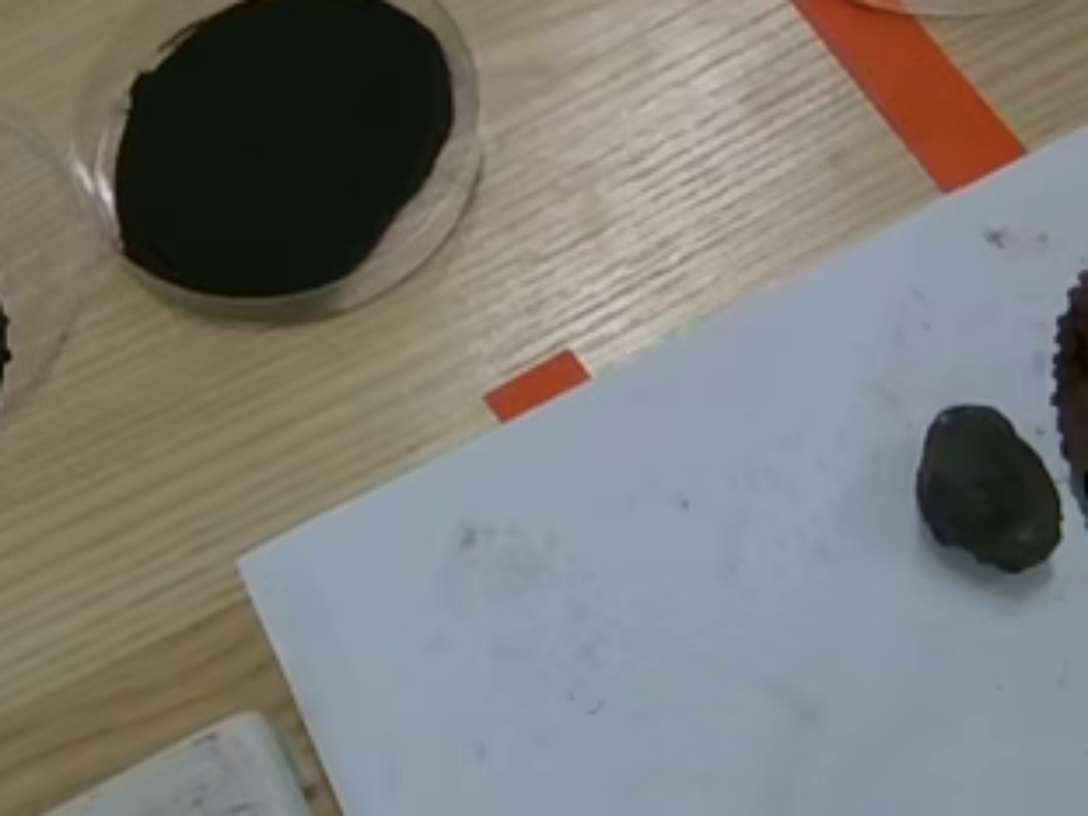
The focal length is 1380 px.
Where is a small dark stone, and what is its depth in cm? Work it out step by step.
Location: (988, 502)
Endpoints: (990, 411), (990, 565)
Apparent size = 565 - 411 = 154 px
Real size ≈ 2.6 cm
Depth = focal length × real size / apparent size = 1380 × 2.6 / 154 = 23.3 cm
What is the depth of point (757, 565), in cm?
24.7
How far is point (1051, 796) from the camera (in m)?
0.224
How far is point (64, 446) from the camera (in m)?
0.275
